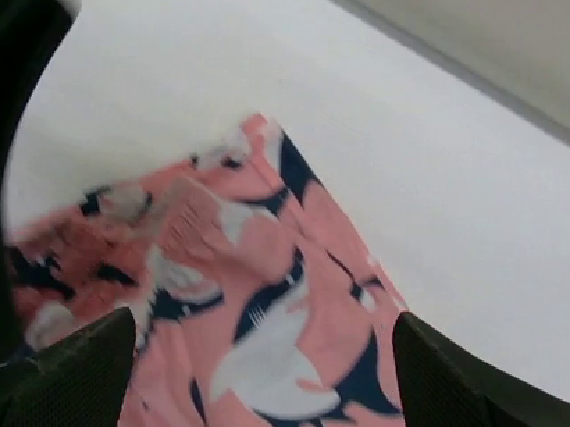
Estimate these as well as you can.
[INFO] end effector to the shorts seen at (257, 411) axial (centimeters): 6.0
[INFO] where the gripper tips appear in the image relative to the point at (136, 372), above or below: above
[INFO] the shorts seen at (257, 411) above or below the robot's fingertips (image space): below
